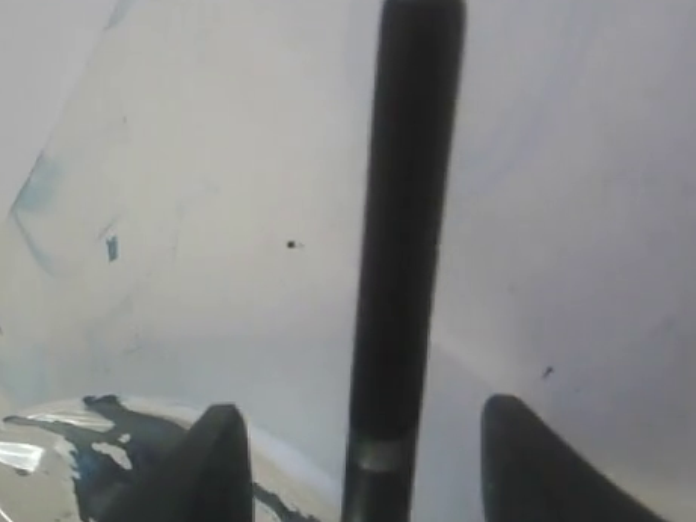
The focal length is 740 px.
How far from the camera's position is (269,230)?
0.170 metres

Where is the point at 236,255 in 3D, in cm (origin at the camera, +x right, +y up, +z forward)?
(-2.7, 0.1, 18.2)

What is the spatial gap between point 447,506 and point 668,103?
91 mm

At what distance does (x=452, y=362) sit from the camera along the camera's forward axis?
0.142 metres

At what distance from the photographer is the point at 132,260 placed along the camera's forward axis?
22.0 cm

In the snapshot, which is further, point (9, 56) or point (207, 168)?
point (9, 56)

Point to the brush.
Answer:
[397,201]

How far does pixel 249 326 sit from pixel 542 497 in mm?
110

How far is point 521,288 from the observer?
12.6 cm

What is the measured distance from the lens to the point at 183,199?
19.2 centimetres

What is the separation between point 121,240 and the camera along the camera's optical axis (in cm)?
22.1

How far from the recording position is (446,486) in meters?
0.152

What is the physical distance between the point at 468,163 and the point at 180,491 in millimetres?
71

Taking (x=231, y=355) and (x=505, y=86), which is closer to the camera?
(x=505, y=86)

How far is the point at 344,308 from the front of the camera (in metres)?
0.159

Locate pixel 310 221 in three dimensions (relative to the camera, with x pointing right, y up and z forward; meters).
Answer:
(-0.008, 0.009, 0.160)

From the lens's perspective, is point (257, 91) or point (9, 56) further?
point (9, 56)

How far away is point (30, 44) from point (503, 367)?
0.578 ft
